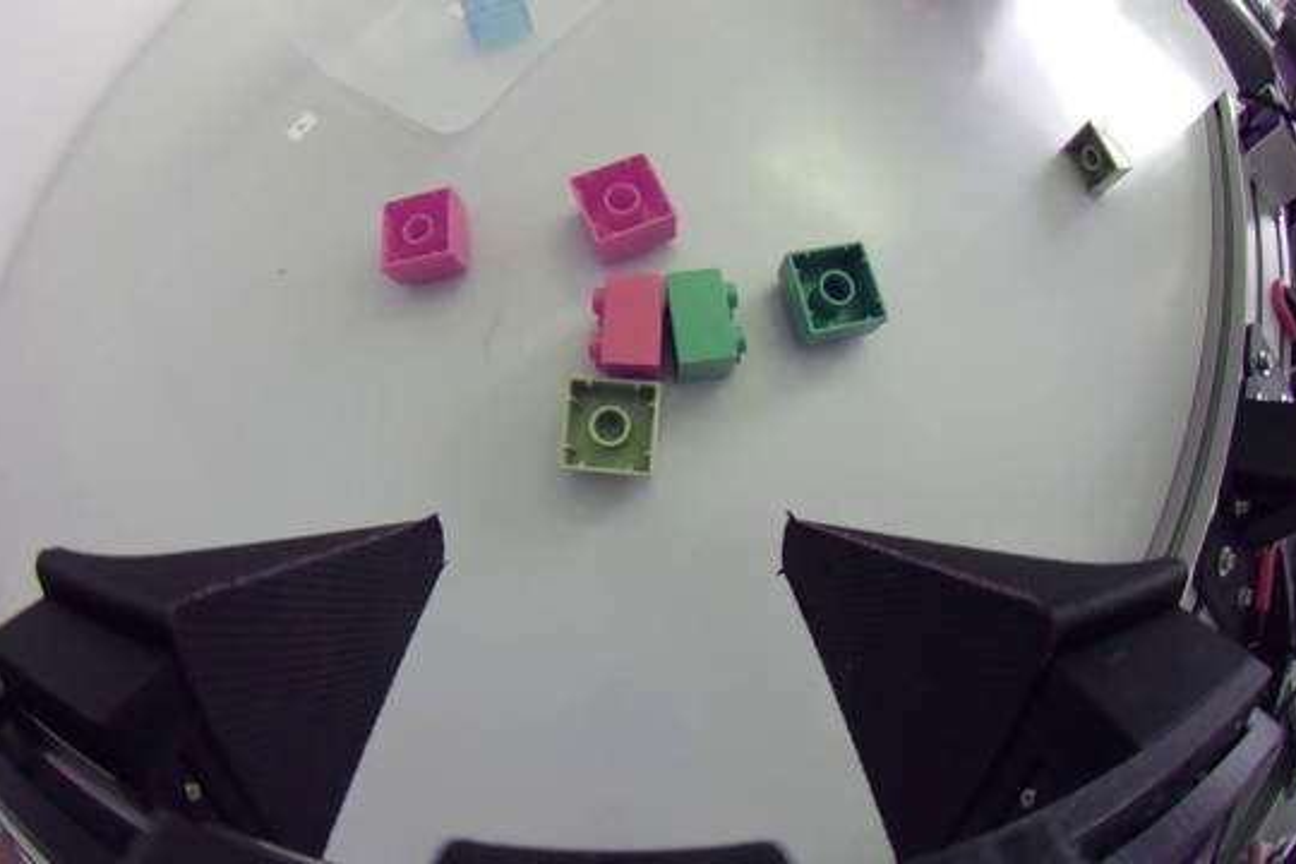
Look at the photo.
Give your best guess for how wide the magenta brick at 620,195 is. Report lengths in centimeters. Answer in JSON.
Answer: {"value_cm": 3.1}
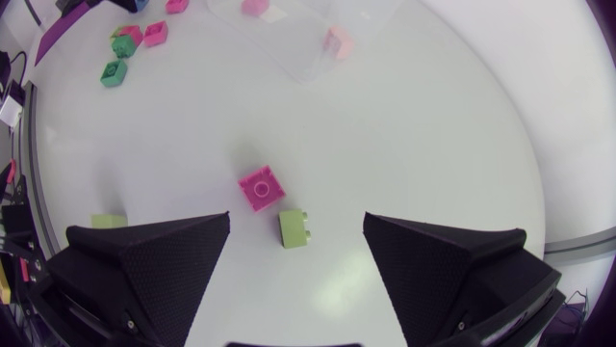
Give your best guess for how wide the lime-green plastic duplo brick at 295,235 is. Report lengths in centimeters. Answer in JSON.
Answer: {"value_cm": 1.9}
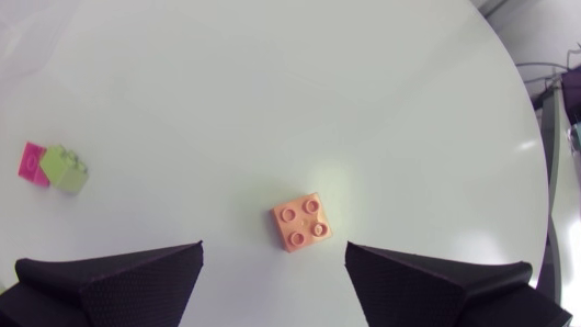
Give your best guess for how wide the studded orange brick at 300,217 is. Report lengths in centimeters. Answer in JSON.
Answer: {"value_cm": 3.2}
